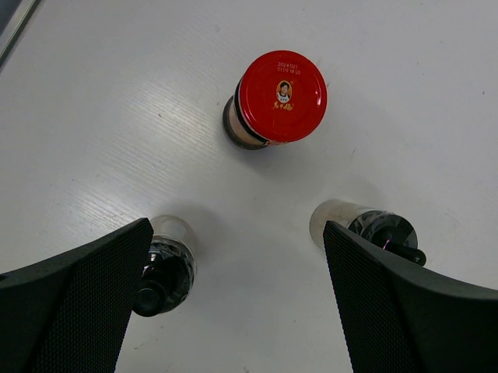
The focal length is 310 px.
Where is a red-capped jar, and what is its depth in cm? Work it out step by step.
Pixel: (277, 105)
Edge pixels: (239, 82), (315, 127)
Apparent span = sqrt((315 - 239)^2 + (127 - 82)^2) = 88 px
Physical span ≈ 6.4 cm
Depth = focal length * physical span / apparent span = 310 * 6.4 / 88 = 22.5 cm
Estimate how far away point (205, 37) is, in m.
0.33
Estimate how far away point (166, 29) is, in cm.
32.4
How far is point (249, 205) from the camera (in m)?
0.35
